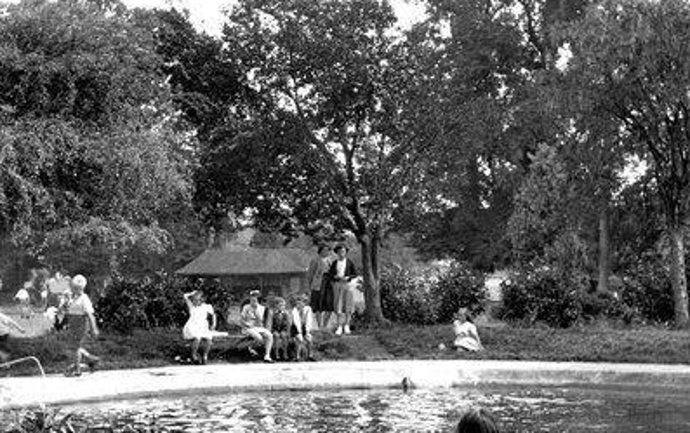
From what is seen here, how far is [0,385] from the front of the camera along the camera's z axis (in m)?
18.9

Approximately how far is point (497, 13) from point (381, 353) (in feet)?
73.7

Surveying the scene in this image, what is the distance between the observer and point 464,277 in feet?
103

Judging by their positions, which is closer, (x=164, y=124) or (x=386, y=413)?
(x=386, y=413)

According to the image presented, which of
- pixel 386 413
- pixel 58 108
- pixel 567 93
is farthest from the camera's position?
pixel 567 93

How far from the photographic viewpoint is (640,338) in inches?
987

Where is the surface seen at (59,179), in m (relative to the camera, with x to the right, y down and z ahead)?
(-6.13, -0.79, 24.47)

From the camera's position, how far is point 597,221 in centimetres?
3468

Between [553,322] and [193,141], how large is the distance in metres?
10.9

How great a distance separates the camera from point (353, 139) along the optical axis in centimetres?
3199

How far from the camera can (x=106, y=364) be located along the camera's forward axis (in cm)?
2268

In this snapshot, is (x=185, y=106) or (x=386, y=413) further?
(x=185, y=106)

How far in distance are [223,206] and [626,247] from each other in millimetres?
13801

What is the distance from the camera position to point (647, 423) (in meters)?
15.7

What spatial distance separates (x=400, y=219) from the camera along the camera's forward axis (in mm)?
32310

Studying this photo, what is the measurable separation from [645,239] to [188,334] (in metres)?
17.0

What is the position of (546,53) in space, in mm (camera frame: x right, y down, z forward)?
(7498, -6071, 42900)

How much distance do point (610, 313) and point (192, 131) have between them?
40.6ft

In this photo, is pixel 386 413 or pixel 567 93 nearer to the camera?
pixel 386 413

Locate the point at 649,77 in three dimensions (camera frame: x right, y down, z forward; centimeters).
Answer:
(748, -342, 2841)

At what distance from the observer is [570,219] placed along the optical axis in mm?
31812

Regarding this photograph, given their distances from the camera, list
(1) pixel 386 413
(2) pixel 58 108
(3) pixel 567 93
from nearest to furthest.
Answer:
1. (1) pixel 386 413
2. (2) pixel 58 108
3. (3) pixel 567 93

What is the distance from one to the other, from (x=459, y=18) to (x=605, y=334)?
19.8 meters
